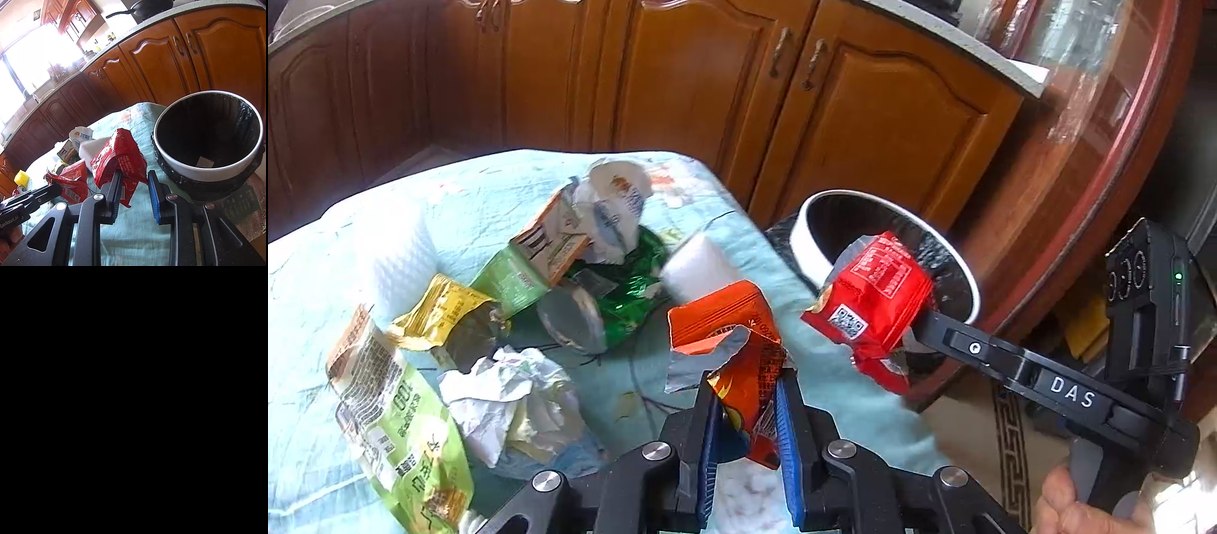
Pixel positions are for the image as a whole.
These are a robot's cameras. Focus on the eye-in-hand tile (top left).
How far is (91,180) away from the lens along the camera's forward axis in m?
0.247

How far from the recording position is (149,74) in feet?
2.575

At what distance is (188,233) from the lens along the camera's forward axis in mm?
45

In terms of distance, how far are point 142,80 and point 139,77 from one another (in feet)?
0.092

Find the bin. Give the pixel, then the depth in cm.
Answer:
(209, 173), 12.8 cm

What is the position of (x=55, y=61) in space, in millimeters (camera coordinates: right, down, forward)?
(-1311, -1242, 1596)

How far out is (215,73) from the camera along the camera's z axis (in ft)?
1.535

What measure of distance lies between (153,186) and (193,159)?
0.901ft

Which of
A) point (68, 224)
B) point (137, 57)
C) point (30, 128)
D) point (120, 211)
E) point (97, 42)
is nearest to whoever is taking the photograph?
point (68, 224)

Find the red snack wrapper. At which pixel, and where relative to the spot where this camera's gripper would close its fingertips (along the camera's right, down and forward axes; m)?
(120,157), offset (-0.014, -0.020, -0.007)

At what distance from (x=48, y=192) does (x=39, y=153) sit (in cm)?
155.3

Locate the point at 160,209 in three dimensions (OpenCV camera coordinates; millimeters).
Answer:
(18, 49, 69)

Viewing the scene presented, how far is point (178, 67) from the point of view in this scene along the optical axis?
59.8cm

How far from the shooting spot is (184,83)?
2.139 ft

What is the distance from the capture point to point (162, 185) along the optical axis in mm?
92

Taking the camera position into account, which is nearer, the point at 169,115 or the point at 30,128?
the point at 169,115

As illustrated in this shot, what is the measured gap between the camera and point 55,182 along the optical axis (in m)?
0.146

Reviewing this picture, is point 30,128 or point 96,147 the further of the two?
point 30,128

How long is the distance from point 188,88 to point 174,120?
505 millimetres
